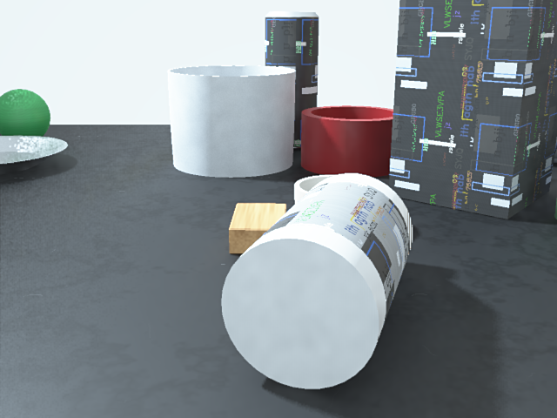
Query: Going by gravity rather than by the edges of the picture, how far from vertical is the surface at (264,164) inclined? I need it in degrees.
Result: ~2 degrees.
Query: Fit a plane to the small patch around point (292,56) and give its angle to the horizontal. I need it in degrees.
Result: ~90 degrees.
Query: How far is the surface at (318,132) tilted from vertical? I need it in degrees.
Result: ~0 degrees.
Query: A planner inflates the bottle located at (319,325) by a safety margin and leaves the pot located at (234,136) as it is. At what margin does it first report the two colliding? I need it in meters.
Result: ~0.19 meters.
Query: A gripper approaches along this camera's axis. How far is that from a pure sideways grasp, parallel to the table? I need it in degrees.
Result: ~17 degrees.
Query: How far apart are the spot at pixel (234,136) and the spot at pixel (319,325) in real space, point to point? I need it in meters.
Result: ~0.32 meters.
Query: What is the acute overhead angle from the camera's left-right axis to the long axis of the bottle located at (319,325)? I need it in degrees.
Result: ~72 degrees.
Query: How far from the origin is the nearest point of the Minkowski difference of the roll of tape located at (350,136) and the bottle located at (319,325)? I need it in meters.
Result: ~0.18 meters.
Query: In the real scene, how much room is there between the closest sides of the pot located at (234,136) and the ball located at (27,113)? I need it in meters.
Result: ~0.16 meters.
